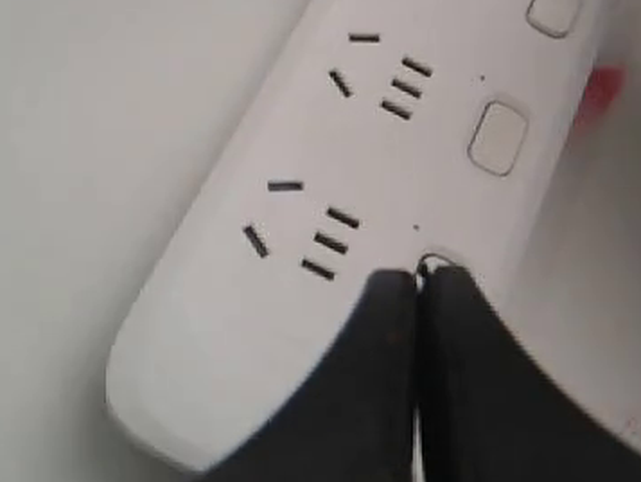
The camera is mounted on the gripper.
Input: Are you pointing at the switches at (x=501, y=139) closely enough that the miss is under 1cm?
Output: No.
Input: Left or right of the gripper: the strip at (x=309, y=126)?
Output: Left.
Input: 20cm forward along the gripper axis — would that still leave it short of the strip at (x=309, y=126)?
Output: No.
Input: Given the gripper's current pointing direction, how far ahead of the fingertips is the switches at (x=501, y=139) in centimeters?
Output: ~11.2cm.
